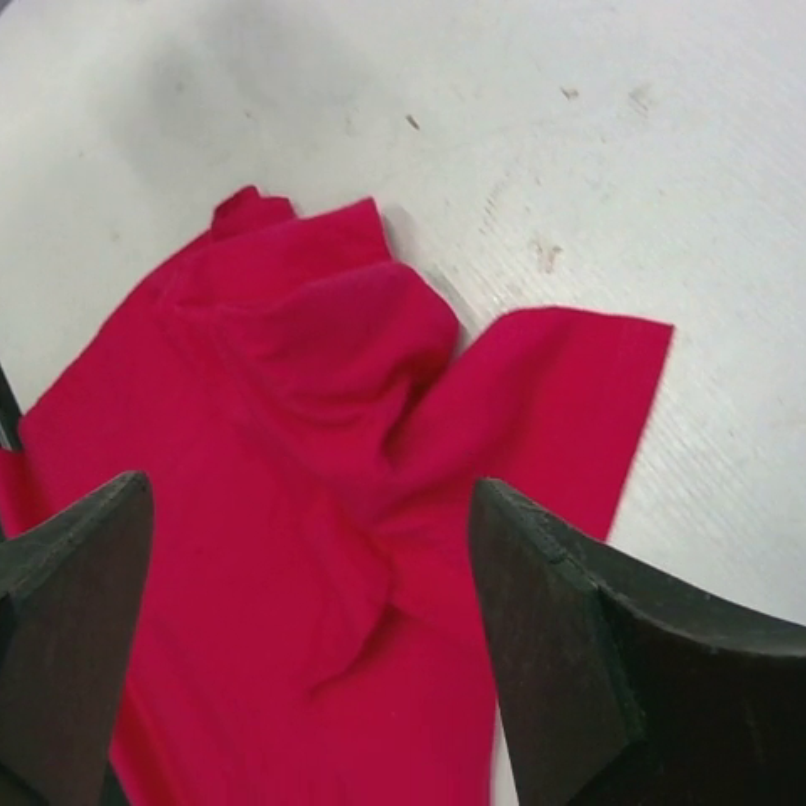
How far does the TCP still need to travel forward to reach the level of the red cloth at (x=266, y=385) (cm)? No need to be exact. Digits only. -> 14
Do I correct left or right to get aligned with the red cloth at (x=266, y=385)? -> left
